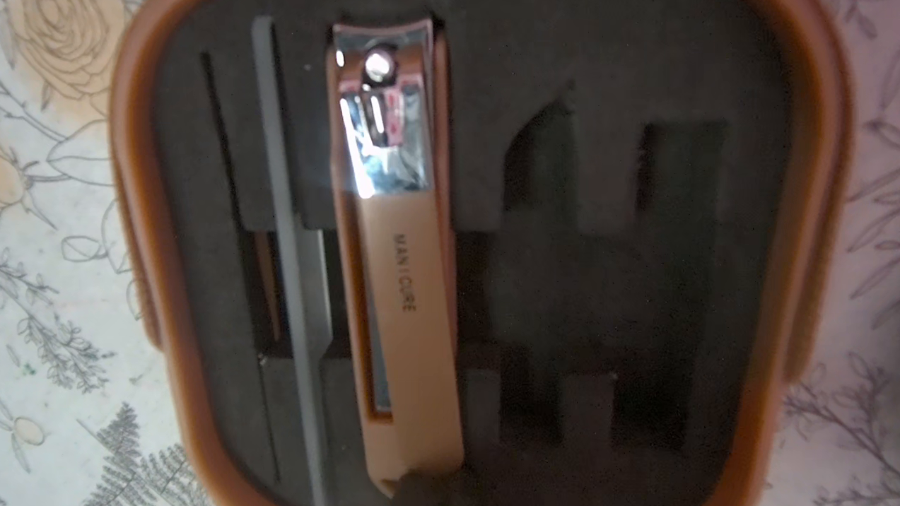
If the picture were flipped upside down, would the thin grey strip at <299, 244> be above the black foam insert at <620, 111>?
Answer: yes
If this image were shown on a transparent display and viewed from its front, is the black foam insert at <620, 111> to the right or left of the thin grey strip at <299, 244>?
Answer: right
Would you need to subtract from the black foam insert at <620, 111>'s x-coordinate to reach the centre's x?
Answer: yes
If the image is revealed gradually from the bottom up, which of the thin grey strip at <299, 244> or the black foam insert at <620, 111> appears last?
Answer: the black foam insert
